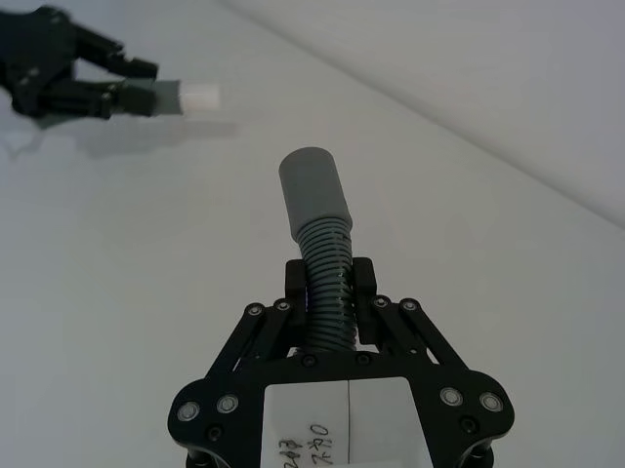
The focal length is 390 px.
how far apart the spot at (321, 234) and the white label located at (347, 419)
88mm.
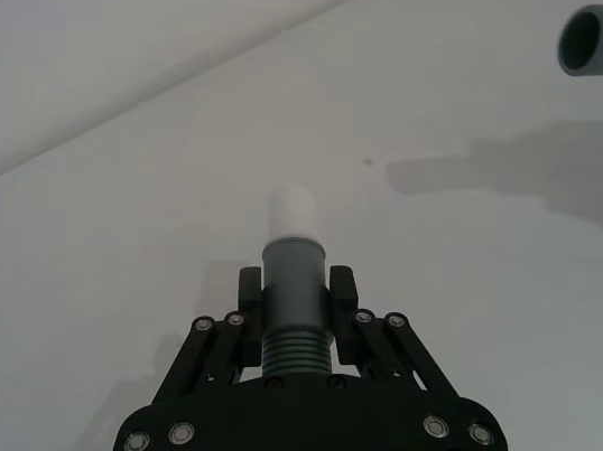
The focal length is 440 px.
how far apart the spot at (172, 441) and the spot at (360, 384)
46mm.
